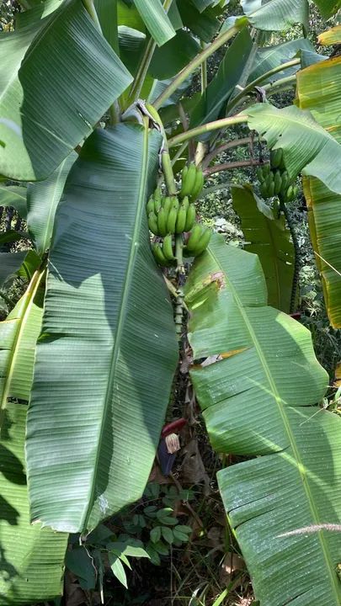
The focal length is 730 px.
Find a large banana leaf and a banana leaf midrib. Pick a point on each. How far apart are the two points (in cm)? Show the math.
Large banana leaf: pixel (101, 339), depth ≈ 250.4 cm
Banana leaf midrib: pixel (120, 315), depth ≈ 253.9 cm
Gap in the image plane ≈ 10.5 cm
Depth gap = 253.9 − 250.4 = 3.5 cm
Distance = √(gap in the image plane² + depth gap²) = √(10.5² + 3.5²) = 11.1 cm
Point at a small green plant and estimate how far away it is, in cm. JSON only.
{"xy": [133, 541], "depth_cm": 282.6}
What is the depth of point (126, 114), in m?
3.00
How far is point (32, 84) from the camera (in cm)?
243.2
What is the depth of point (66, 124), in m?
2.45
